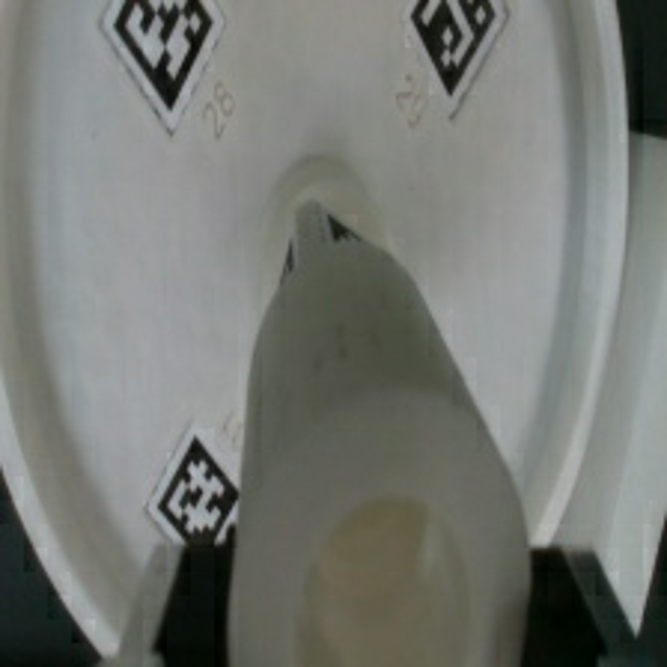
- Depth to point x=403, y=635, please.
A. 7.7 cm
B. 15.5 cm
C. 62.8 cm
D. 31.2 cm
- A. 7.7 cm
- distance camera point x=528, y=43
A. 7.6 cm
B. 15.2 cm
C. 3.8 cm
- B. 15.2 cm
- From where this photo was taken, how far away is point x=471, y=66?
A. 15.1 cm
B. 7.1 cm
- A. 15.1 cm
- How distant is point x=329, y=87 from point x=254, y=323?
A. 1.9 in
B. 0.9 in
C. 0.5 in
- A. 1.9 in
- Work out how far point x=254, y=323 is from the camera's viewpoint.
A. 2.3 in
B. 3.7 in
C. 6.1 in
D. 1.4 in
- C. 6.1 in
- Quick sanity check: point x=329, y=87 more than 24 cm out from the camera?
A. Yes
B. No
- B. No
